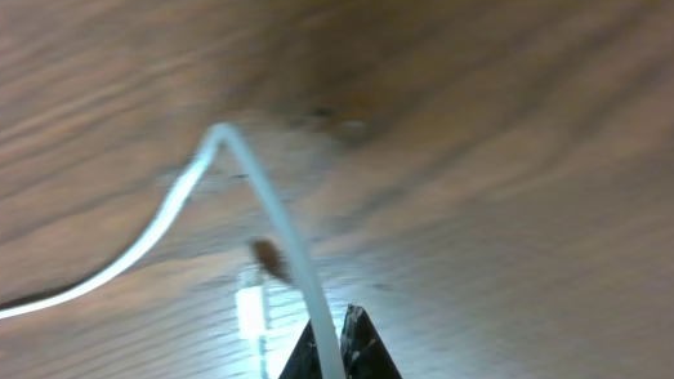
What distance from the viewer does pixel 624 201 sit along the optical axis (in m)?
0.156

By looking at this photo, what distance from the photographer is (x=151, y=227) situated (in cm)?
16.5

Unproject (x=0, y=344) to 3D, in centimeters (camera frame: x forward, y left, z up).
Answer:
(17.7, 14.8, -6.8)

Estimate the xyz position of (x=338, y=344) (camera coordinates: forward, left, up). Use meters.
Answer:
(0.075, 0.000, -0.028)

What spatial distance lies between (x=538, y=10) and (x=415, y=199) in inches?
3.06

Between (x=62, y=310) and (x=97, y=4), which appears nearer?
(x=97, y=4)

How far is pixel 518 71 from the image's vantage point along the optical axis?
150 millimetres

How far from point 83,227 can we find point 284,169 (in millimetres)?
87

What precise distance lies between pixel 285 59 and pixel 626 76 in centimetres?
12.1

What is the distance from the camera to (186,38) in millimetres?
153

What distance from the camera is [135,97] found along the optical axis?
0.157 meters

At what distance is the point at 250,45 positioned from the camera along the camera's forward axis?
0.152 m

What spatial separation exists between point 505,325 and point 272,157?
0.369ft

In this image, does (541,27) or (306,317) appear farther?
(306,317)

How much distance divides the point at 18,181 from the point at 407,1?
16.6 centimetres

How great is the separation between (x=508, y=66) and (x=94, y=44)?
0.499 feet

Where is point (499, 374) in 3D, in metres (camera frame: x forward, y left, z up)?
(0.168, -0.066, -0.075)

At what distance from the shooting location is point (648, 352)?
6.47 inches

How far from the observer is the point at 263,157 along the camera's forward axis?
15.9 cm

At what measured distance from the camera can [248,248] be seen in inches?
6.49
